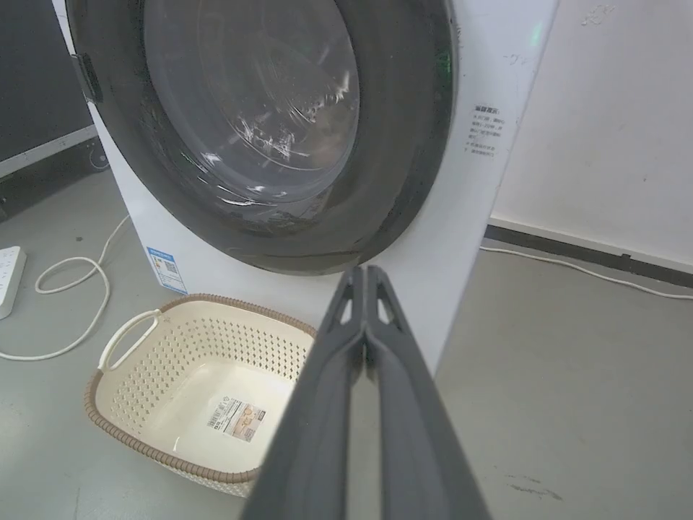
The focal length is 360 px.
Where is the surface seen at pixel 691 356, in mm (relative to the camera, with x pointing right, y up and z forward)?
(736, -206, 705)

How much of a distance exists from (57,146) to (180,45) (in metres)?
0.93

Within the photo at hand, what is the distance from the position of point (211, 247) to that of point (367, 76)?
42.3 centimetres

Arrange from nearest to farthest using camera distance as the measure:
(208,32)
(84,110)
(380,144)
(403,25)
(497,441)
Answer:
(403,25) < (380,144) < (208,32) < (497,441) < (84,110)

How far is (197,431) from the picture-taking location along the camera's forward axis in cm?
57.6

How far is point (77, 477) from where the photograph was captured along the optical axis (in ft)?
1.72

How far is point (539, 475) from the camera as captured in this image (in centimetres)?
53.8

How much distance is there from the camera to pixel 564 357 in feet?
2.32

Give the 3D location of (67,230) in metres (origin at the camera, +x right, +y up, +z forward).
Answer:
(-0.803, 0.086, 1.010)

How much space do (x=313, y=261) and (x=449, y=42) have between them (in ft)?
0.98

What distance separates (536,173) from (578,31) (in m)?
0.31

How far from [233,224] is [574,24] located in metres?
0.76

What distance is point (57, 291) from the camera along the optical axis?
81.9 cm

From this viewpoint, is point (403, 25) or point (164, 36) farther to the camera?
point (164, 36)

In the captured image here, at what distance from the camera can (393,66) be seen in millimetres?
308

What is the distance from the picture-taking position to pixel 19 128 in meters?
0.97

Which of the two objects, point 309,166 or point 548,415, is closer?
point 309,166

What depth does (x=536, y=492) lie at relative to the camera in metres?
0.52

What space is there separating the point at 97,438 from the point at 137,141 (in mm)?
476

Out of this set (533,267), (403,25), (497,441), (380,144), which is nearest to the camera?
(403,25)

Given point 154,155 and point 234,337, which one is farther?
point 234,337

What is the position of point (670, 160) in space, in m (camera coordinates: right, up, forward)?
(0.707, 0.217, 0.725)

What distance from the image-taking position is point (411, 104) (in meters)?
0.31
